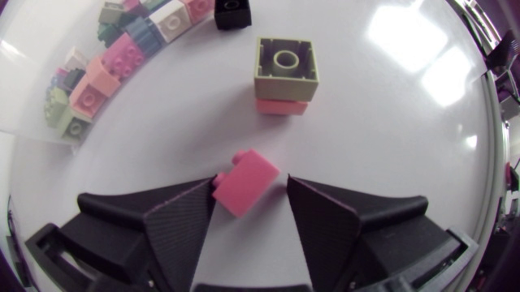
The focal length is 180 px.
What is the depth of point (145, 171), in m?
0.122
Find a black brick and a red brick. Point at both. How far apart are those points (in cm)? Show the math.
Black brick: pixel (231, 12), depth ≈ 13.2 cm
Red brick: pixel (244, 182), depth ≈ 9.3 cm
Gap across the image ≈ 12.8 cm
Depth gap = 13.2 − 9.3 = 3.9 cm
Straight-line distance = √(gap across the image² + depth gap²) = √(12.8² + 3.9²) = 13.4 cm
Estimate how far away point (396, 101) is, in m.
0.125
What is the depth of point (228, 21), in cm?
14.1
